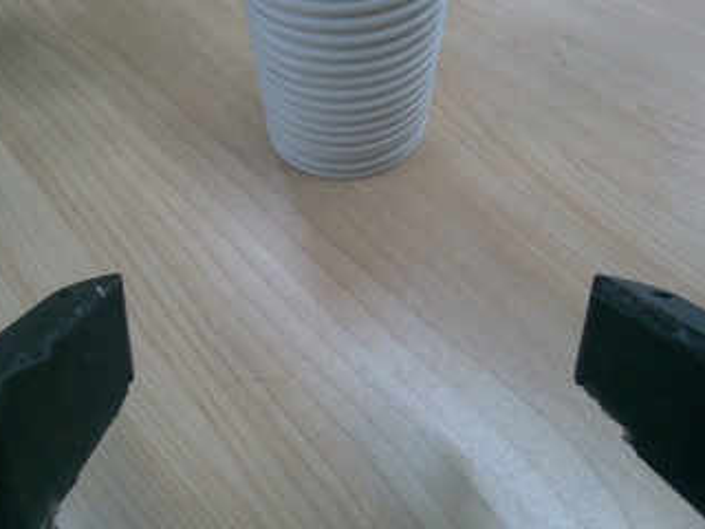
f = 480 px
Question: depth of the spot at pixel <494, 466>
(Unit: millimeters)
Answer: 148 mm

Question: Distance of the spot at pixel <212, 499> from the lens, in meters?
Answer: 0.141 m

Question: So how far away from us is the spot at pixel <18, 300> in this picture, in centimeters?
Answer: 17.6 cm

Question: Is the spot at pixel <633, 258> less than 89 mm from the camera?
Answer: no

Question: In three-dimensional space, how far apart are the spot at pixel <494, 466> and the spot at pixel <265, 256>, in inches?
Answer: 4.2 in

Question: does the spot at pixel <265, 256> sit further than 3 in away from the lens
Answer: yes

